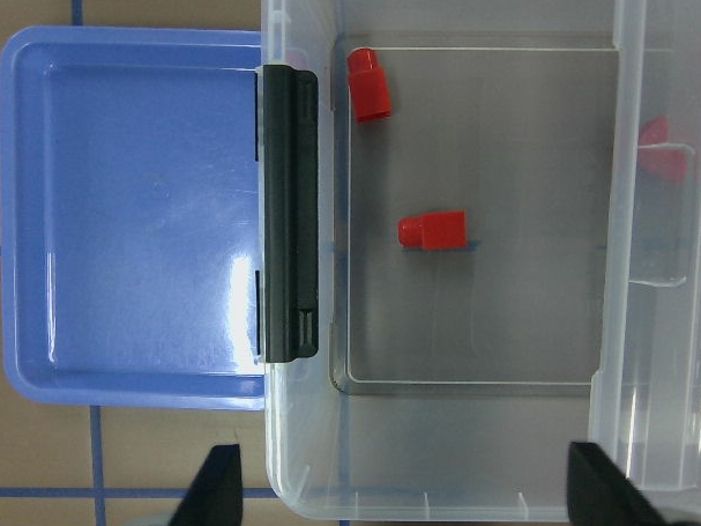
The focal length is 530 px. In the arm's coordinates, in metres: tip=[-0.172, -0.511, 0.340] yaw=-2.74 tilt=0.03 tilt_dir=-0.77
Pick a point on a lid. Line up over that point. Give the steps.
Lid: pixel (128, 168)
Spot straight below the gripper: (385, 291)
Offset right in the picture ~ -0.237 m
Offset up in the picture ~ 0.116 m
Picture right, in the arm's axes = (cos(yaw), sin(yaw)) = (cos(-2.74), sin(-2.74)) = (-0.920, -0.391)
Picture up, in the arm's axes = (-sin(yaw), cos(yaw)) = (0.391, -0.920)
Move = offset right * picture right + offset up * picture up = -0.237 * (-0.920, -0.391) + 0.116 * (0.391, -0.920) = (0.263, -0.014) m
Goal = tip + move = (-0.172, -0.511) + (0.263, -0.014) = (0.091, -0.525) m
Distance to move = sqrt(0.263**2 + (-0.014)**2) = 0.263 m
Lined up to begin with (within 0.02 m)? 0.263 >= 0.02, so no
